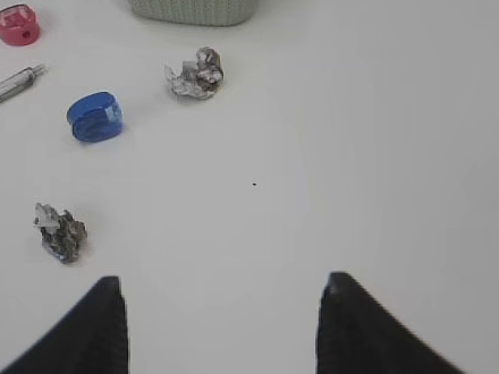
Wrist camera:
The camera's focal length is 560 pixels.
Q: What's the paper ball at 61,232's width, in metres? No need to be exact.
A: about 0.03 metres
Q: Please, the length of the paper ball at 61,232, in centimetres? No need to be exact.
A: about 4 centimetres
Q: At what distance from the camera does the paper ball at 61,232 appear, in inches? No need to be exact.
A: about 15 inches
